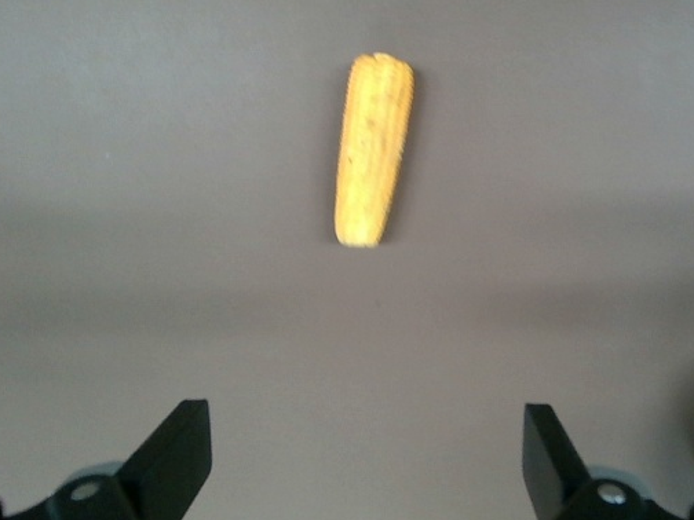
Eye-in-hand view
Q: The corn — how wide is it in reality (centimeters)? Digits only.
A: 4.8
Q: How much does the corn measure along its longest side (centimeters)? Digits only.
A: 15.4
